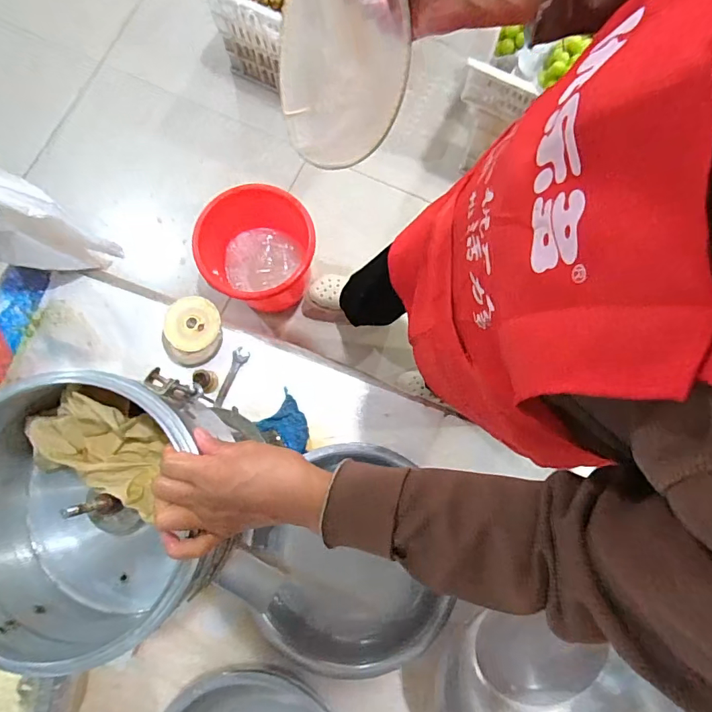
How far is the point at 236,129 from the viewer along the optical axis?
147.4 cm

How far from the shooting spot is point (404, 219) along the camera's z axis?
1408 mm

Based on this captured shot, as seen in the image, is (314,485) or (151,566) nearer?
(314,485)

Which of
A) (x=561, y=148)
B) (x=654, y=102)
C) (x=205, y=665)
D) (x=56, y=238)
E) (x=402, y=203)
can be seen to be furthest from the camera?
(x=402, y=203)

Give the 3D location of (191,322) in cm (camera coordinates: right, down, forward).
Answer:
(-29.2, -5.9, 82.2)

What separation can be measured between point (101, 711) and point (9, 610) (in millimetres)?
435

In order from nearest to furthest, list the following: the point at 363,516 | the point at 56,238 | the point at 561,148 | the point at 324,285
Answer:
the point at 561,148
the point at 363,516
the point at 56,238
the point at 324,285

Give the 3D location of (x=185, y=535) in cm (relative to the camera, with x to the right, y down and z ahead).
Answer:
(-13.8, 14.6, 37.6)

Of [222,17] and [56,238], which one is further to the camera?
[222,17]

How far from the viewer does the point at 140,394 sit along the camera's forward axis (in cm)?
40.5

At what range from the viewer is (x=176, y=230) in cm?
140.1

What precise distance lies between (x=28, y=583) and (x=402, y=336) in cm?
104.5

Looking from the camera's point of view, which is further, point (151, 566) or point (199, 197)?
point (199, 197)

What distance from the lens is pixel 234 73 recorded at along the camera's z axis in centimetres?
152.8

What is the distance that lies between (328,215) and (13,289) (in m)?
0.797

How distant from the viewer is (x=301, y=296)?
53.26 inches

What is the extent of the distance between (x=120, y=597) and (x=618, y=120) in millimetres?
599

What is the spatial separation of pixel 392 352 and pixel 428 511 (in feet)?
3.402

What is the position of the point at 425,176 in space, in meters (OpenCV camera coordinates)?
(0.208, -0.537, 1.387)

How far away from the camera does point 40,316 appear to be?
2.819ft

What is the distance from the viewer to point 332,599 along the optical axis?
738 millimetres

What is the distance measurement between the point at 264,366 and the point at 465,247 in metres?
0.503

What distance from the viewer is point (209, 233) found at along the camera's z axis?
1.161 metres
